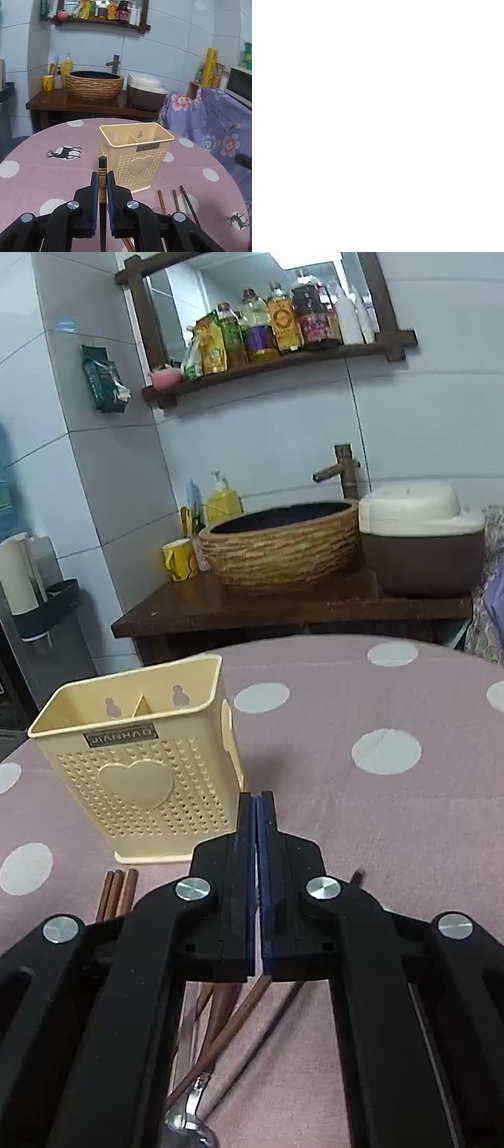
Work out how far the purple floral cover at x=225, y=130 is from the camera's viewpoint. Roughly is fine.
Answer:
0.87 meters
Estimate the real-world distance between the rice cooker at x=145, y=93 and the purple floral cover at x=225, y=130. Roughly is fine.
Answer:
0.61 meters
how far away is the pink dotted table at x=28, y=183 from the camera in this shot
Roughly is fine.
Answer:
0.29 meters
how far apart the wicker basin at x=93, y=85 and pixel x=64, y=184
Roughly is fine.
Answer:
0.59 meters
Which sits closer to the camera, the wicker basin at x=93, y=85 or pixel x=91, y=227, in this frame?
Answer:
pixel x=91, y=227
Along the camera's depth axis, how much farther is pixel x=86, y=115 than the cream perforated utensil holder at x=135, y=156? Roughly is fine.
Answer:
0.76 meters
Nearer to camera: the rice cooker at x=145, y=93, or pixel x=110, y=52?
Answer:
the rice cooker at x=145, y=93
